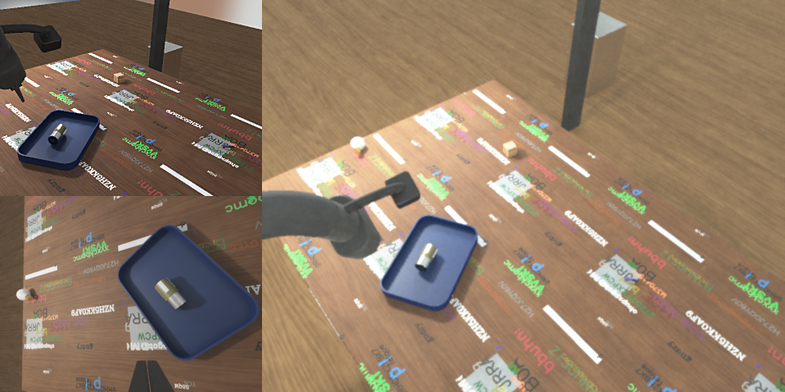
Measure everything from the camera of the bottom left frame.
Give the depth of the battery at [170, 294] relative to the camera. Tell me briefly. Close to 0.216 metres.
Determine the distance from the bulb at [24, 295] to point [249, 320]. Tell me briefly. Best guess: 0.485 metres.
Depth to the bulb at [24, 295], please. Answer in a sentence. It's roughly 0.379 metres from the lens.
